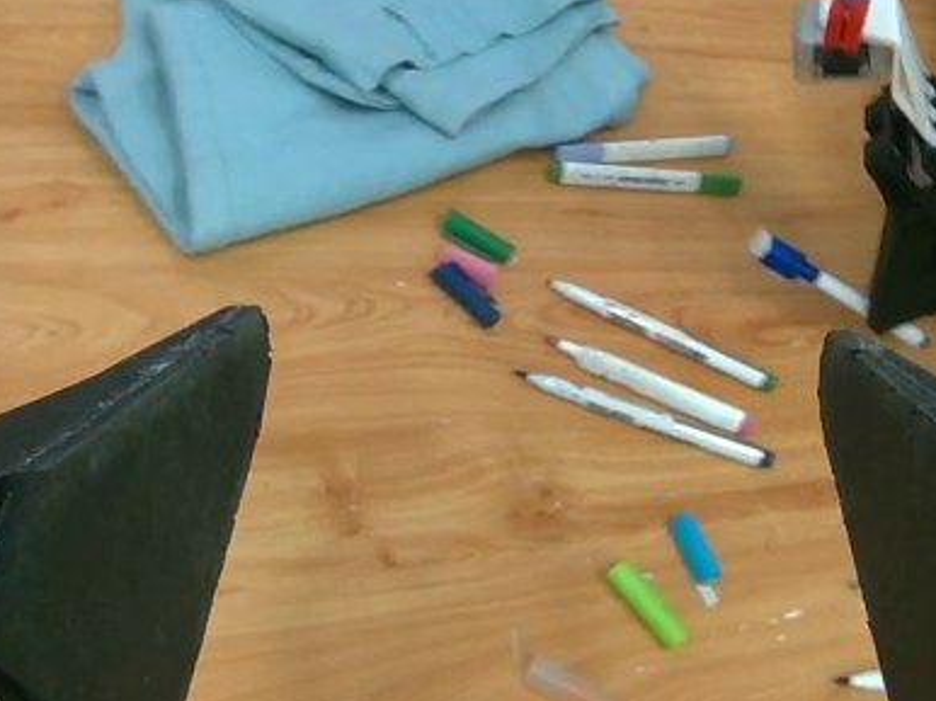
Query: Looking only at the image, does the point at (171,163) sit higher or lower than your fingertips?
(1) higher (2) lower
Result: 1
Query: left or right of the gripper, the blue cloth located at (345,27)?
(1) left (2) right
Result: 1
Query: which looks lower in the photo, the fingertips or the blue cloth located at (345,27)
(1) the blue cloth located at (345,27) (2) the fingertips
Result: 2
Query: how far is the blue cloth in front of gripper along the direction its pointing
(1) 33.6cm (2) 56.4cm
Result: 1
